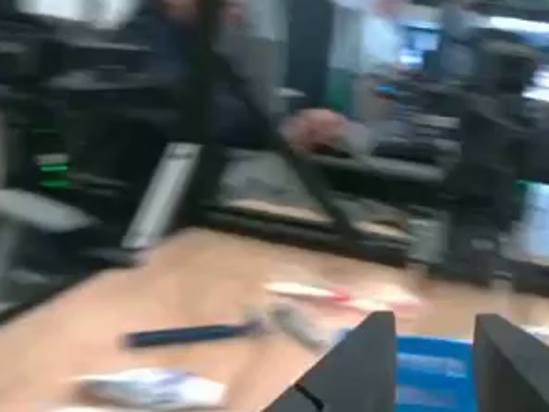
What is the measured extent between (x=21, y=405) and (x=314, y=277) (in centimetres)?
34.2

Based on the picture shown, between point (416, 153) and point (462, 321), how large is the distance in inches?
22.96

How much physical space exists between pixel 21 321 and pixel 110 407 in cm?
14.9

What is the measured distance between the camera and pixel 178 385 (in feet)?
1.384

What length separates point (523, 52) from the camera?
1.885 feet

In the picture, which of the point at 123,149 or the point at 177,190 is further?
the point at 123,149

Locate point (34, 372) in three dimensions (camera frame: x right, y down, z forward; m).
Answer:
(-0.167, 0.119, 0.461)

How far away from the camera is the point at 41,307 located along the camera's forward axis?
0.561 metres

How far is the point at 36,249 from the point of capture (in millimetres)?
676

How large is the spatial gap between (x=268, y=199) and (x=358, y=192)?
0.218 meters

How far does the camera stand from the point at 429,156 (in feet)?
3.731

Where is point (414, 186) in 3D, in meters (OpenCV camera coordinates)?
(0.254, -0.035, 1.060)

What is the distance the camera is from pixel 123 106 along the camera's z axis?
869 mm

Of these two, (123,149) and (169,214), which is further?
(123,149)

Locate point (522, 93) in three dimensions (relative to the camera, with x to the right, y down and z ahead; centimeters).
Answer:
(24.7, -11.3, 57.1)

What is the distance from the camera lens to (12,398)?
42.7 centimetres

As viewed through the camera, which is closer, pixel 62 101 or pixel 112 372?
pixel 112 372

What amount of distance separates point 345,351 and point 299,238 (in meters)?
0.704

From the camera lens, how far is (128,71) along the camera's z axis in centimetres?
88.1

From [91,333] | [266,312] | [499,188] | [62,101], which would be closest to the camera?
[91,333]

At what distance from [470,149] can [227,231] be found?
36.7 centimetres

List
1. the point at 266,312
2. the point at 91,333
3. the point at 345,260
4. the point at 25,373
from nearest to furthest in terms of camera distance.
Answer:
the point at 25,373
the point at 91,333
the point at 266,312
the point at 345,260

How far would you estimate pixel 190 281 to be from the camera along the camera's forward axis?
0.649 meters
